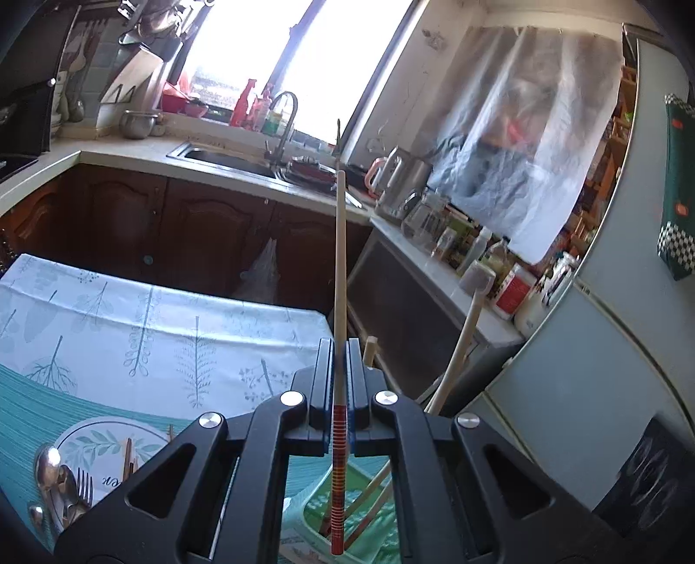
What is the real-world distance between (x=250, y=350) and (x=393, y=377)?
52.0cm

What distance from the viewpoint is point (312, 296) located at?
3.499 ft

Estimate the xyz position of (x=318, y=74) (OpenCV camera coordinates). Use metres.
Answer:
(-0.122, -1.078, 1.145)

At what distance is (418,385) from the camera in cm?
66.5

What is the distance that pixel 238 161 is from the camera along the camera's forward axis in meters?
0.984

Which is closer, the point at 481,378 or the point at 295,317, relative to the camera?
the point at 295,317

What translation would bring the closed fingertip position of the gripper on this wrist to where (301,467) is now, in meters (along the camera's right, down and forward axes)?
(-0.045, 0.187, 0.110)

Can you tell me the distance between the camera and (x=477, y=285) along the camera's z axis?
0.684m

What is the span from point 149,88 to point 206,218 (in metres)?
0.738

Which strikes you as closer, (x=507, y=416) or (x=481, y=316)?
(x=507, y=416)

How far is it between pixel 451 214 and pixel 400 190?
0.737 ft

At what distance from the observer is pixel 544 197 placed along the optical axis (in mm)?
690

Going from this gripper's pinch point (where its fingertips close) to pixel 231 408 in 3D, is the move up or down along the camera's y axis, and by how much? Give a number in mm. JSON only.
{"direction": "down", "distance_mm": 128}

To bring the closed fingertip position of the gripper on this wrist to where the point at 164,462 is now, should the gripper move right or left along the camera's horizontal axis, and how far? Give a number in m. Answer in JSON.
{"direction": "left", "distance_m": 0.046}

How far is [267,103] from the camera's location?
1.070m

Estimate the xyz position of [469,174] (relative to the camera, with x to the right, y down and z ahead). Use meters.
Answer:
(0.543, -0.416, 0.974)

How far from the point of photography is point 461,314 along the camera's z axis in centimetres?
58.1

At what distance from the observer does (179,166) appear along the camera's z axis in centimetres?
61.8

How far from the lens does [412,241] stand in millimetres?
922

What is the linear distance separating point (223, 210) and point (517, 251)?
922 millimetres

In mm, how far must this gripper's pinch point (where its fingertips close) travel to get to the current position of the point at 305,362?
288

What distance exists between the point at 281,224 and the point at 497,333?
72.0cm

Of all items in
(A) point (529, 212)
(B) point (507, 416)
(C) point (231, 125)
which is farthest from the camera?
(C) point (231, 125)

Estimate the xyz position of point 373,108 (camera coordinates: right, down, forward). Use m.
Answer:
(0.174, -0.882, 1.220)

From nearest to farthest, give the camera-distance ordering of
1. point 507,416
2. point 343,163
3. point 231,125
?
point 507,416 < point 231,125 < point 343,163

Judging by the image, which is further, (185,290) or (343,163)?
(343,163)

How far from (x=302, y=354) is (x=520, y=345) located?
55.6 cm
